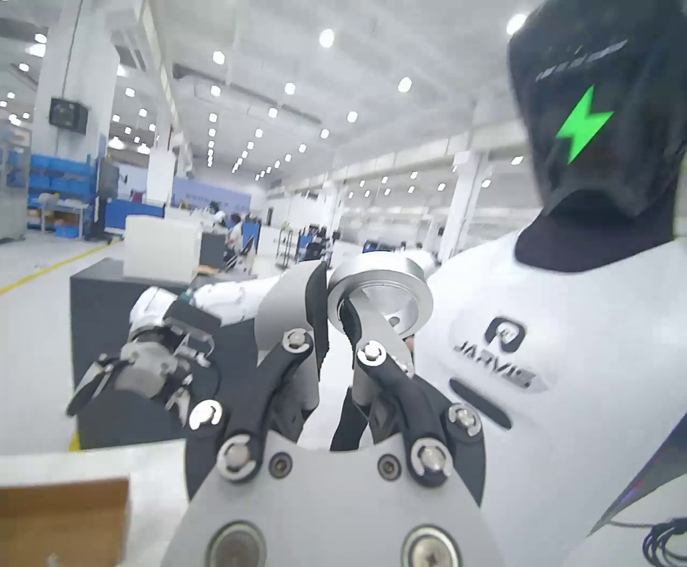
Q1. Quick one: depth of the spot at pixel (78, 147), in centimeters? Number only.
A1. 428.8

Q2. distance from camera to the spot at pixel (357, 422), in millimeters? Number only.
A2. 1274

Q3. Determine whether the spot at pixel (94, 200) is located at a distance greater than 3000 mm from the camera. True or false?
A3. true

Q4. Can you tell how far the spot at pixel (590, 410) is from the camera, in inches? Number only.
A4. 6.9

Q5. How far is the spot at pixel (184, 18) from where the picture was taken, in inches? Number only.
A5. 178.2

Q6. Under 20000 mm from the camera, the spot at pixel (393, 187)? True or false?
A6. true

